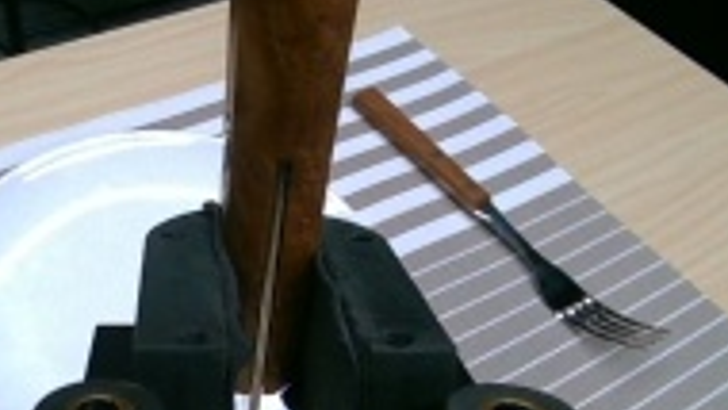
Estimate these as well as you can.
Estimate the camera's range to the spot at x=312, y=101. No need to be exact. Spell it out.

Eight centimetres.

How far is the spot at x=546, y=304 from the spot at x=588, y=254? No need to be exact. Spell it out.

Five centimetres.

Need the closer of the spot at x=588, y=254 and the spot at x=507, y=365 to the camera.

The spot at x=507, y=365.

